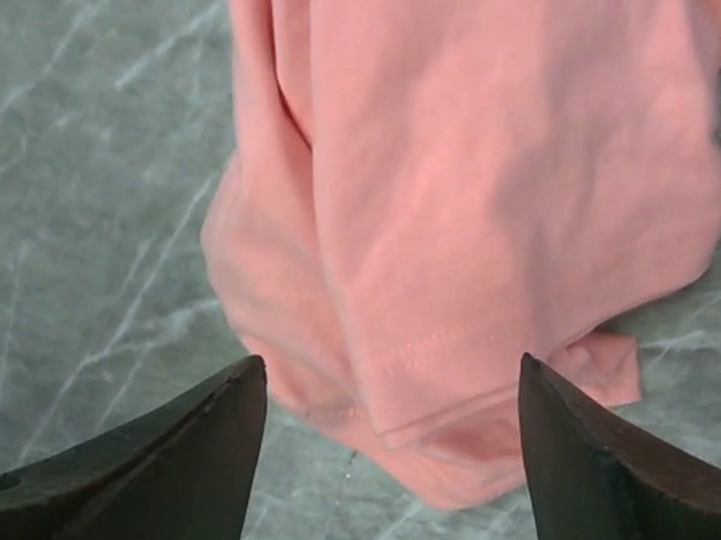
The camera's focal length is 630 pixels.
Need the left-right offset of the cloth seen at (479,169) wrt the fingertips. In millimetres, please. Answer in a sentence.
The arm's lateral step to align the jaws with the cloth seen at (479,169) is 27 mm right.

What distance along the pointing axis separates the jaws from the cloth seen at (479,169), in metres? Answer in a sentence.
The along-axis distance from the fingertips to the cloth seen at (479,169) works out to 0.080 m.

